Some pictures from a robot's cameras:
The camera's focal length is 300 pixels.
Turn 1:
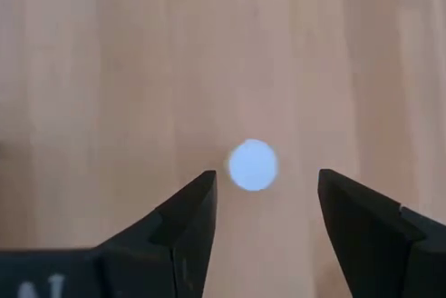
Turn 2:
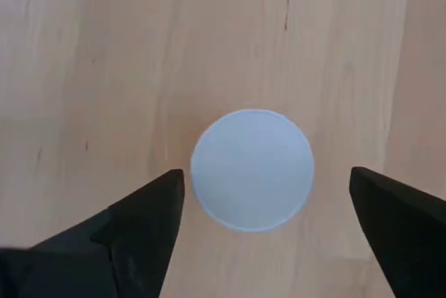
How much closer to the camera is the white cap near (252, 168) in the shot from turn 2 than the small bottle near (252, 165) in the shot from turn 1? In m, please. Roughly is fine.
0.05 metres
